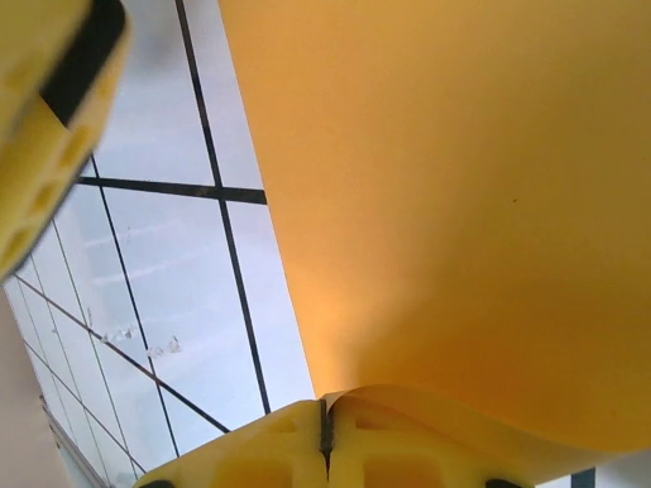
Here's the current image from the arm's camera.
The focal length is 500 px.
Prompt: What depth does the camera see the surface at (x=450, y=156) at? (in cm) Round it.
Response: 8 centimeters

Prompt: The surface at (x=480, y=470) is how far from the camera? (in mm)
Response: 64 millimeters

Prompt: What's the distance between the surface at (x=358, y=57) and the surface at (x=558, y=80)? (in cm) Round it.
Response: 4 centimeters

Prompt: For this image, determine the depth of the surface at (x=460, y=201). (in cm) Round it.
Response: 9 centimeters

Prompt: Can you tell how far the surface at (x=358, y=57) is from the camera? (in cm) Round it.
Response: 9 centimeters

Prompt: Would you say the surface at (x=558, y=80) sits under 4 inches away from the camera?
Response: Yes

